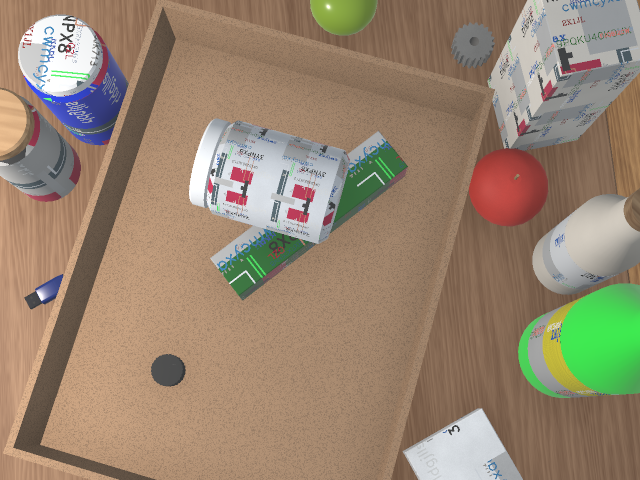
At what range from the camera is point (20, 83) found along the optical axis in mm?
878

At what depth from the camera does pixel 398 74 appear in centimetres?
80.9

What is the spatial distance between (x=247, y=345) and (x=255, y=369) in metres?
0.022

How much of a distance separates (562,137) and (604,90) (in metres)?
0.124

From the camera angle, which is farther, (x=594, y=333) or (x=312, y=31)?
(x=312, y=31)

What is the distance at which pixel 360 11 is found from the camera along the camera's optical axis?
2.751ft

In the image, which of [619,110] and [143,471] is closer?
[143,471]

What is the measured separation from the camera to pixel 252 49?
851mm

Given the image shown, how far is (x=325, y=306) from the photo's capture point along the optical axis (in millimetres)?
836

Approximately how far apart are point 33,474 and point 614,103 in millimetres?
1245

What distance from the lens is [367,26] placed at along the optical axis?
0.887m

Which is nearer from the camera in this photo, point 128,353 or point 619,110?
point 128,353

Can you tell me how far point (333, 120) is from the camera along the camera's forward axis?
867mm

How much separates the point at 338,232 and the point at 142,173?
0.187 metres

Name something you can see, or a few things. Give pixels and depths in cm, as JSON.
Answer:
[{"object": "gear", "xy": [478, 42], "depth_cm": 86.6}]

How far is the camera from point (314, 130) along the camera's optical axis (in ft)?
2.838

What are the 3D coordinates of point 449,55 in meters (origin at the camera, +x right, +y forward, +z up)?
(0.121, 0.881, 0.173)

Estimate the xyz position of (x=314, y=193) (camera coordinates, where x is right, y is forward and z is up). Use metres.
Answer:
(-0.004, 0.735, 0.036)
